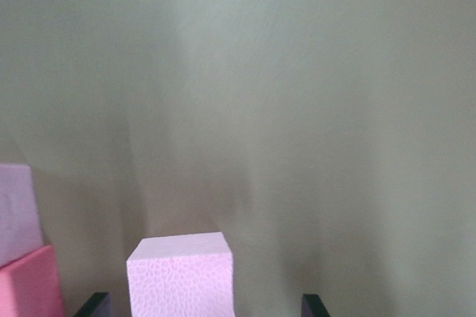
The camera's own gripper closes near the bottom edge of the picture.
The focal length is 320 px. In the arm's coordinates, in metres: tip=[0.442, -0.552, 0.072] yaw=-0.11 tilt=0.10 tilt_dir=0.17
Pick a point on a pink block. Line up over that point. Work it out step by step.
Pink block: at (180, 274)
Going straight down, the gripper lands at: (206, 312)
Offset right in the picture ≈ -0.012 m
Offset up in the picture ≈ 0.021 m
Picture right, in the arm's axes = (cos(yaw), sin(yaw)) = (cos(-0.11), sin(-0.11)) = (0.994, -0.110)
Picture up, in the arm's axes = (-sin(yaw), cos(yaw)) = (0.110, 0.994)
Move = offset right × picture right + offset up × picture up = -0.012 × (0.994, -0.110) + 0.021 × (0.110, 0.994) = (-0.010, 0.022) m
Goal = tip + move = (0.442, -0.552) + (-0.010, 0.022) = (0.432, -0.530) m
Length of the move = √((-0.010)² + 0.022²) = 0.024 m
Lined up before moving (within 0.02 m)? 0.024 ≥ 0.02, so no
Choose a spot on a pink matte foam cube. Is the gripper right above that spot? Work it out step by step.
Pink matte foam cube: at (8, 304)
Going straight down, the gripper lands at: (206, 312)
Offset right in the picture ≈ -0.112 m
Offset up in the picture ≈ -0.001 m
Picture right, in the arm's axes = (cos(yaw), sin(yaw)) = (cos(-0.11), sin(-0.11)) = (0.994, -0.110)
Picture up, in the arm's axes = (-sin(yaw), cos(yaw)) = (0.110, 0.994)
Move = offset right × picture right + offset up × picture up = -0.112 × (0.994, -0.110) + (-0.001) × (0.110, 0.994) = (-0.111, 0.011) m
Goal = tip + move = (0.442, -0.552) + (-0.111, 0.011) = (0.331, -0.541) m
Length of the move = √((-0.111)² + 0.011²) = 0.112 m
Lined up (within 0.02 m)? 0.112 ≥ 0.02, so no
